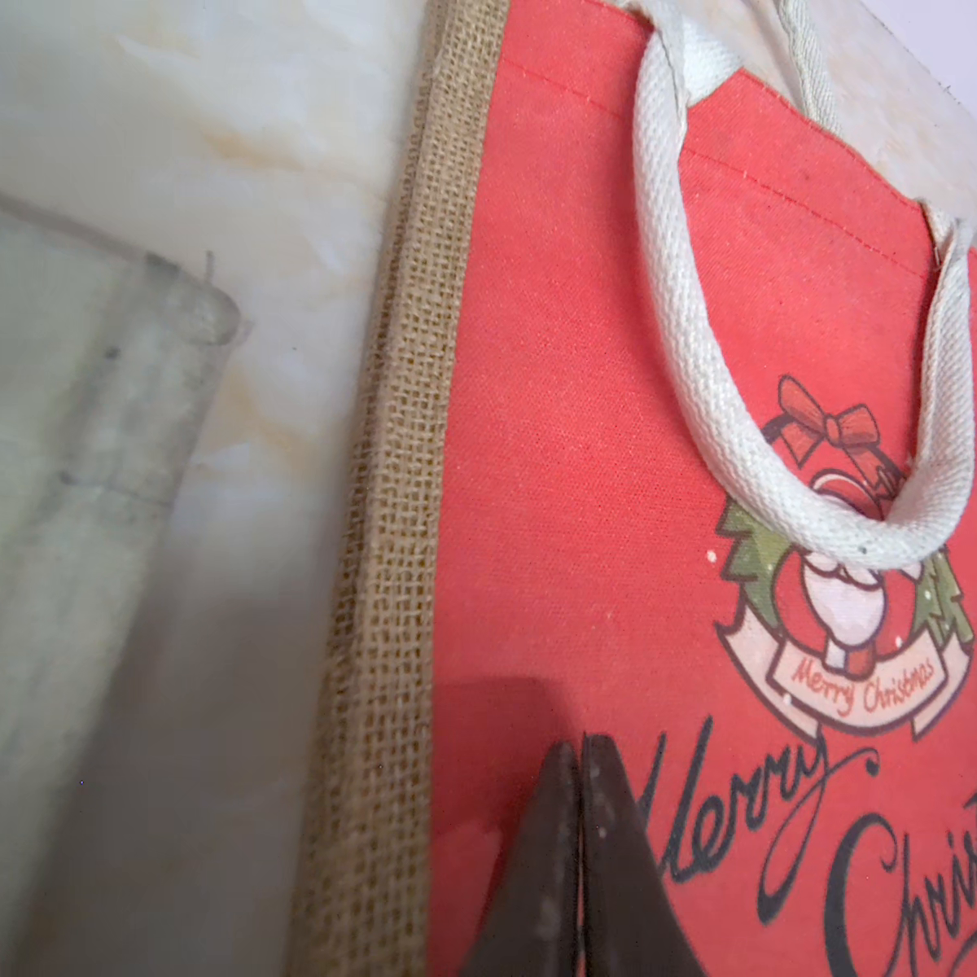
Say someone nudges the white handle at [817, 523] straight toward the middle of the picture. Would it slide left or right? left
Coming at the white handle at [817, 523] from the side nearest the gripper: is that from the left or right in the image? left
